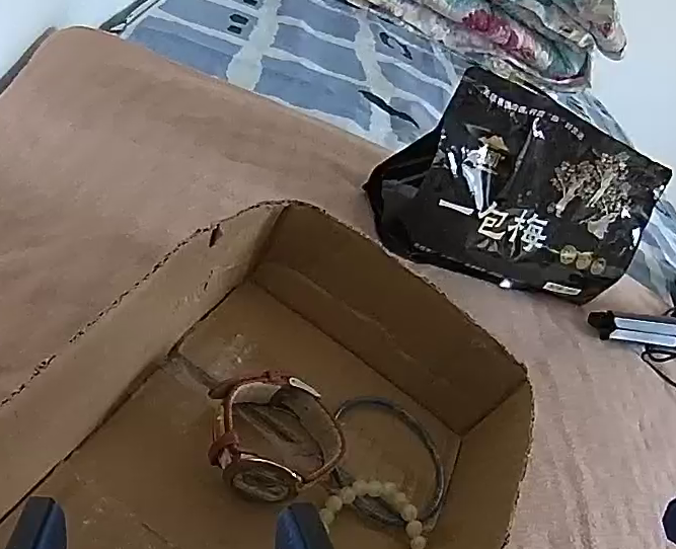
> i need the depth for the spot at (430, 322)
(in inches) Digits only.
13.0
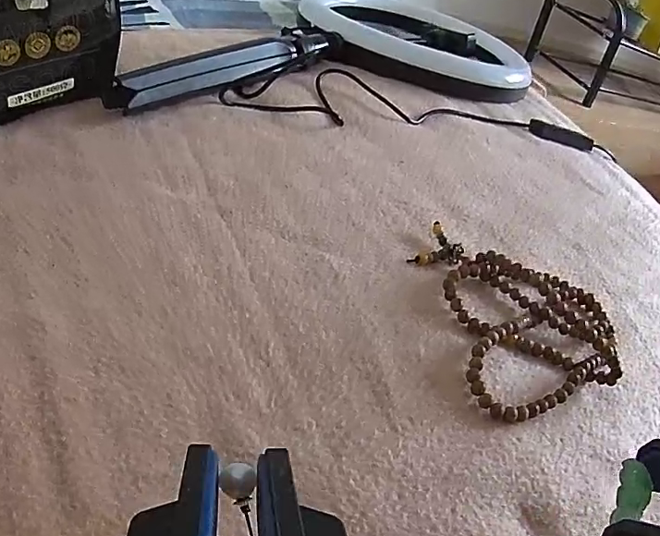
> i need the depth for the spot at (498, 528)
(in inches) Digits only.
7.6
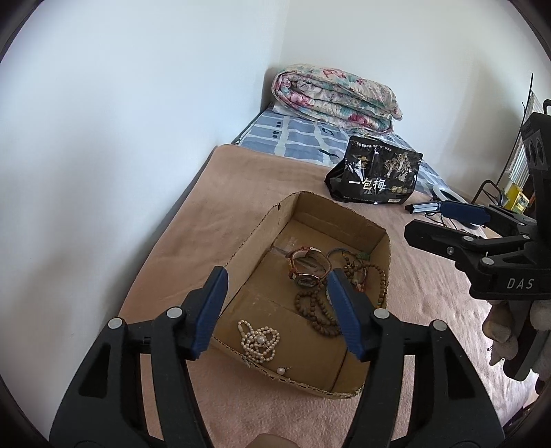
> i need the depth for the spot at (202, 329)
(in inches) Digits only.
2.8
